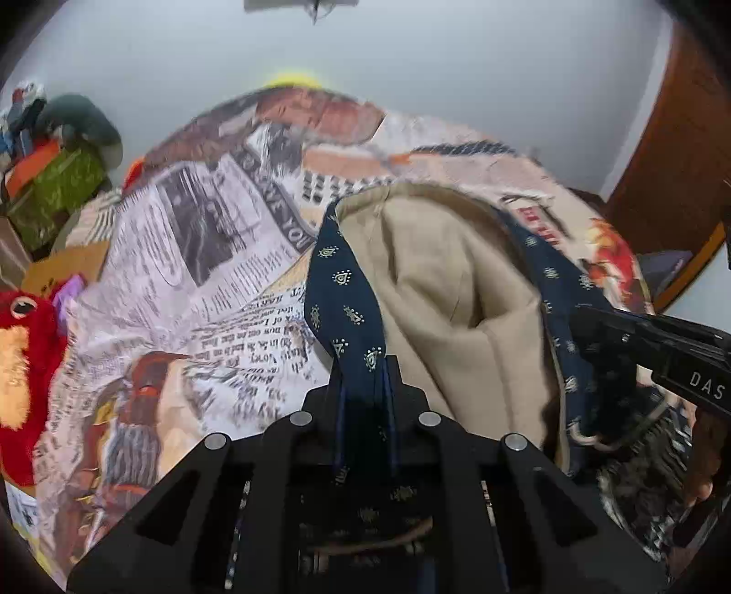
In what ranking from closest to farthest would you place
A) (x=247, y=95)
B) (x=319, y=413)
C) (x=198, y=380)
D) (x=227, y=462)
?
(x=227, y=462) → (x=319, y=413) → (x=198, y=380) → (x=247, y=95)

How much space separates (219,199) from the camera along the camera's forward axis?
276 mm

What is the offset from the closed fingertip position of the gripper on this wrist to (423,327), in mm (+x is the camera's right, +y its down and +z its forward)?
(29, -18, 10)

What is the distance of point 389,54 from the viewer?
0.802 metres

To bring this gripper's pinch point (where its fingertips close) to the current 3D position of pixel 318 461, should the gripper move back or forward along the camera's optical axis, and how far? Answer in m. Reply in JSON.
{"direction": "back", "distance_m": 0.068}

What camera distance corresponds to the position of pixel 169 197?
0.265m

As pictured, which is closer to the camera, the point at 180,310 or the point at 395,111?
the point at 180,310

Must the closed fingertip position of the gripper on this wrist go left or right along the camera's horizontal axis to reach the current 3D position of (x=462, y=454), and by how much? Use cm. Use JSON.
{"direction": "right", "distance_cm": 2.5}

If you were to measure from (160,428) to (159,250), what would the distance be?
0.625ft

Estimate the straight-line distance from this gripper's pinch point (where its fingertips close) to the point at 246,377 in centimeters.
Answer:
8.7

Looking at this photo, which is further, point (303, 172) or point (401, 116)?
point (401, 116)

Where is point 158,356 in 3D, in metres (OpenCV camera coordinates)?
(-0.174, 0.052, 0.183)

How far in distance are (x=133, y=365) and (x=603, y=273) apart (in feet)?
1.696

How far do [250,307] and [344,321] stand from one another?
14.2cm

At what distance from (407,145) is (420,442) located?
0.395 meters

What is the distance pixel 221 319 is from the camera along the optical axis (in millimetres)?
235

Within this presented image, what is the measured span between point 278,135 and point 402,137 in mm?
179

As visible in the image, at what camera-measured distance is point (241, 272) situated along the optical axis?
259 mm

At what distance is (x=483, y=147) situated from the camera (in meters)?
0.376

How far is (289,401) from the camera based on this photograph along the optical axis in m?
0.155

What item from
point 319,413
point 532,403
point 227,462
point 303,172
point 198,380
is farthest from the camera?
point 303,172

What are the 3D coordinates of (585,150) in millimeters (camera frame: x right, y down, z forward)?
(1390, -911, 1190)

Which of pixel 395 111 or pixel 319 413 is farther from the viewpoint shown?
pixel 395 111

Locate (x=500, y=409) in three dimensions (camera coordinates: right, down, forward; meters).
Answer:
(0.070, 0.061, 0.126)

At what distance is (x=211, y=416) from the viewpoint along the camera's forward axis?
156 millimetres

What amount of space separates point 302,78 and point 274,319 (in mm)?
1092

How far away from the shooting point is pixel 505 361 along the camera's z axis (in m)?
0.133
